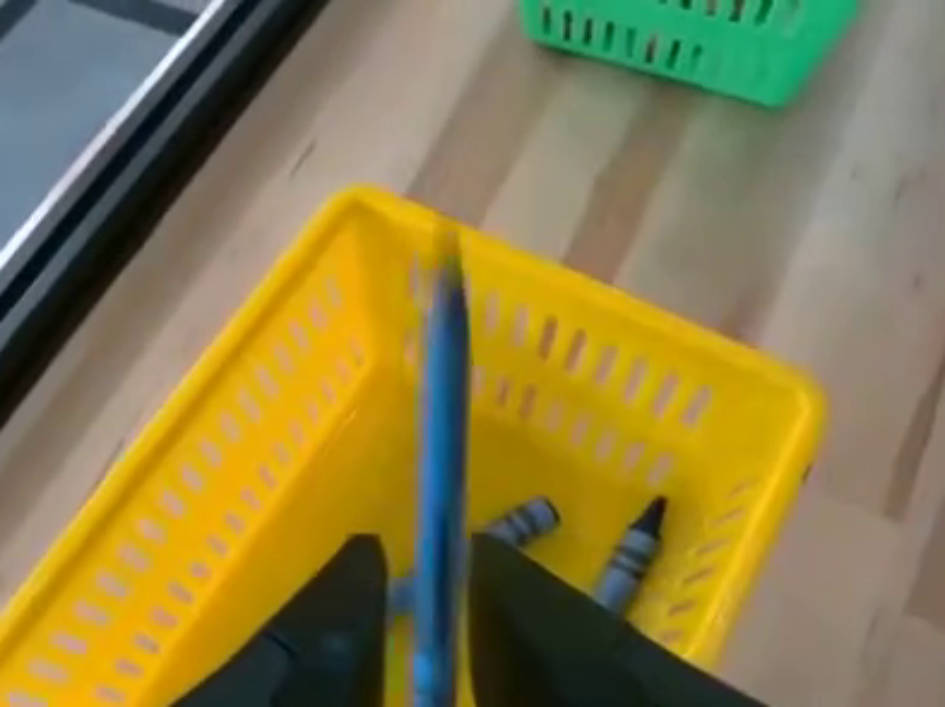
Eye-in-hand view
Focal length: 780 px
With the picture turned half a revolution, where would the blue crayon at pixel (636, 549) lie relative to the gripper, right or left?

left

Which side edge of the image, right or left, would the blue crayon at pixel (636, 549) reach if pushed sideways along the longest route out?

left

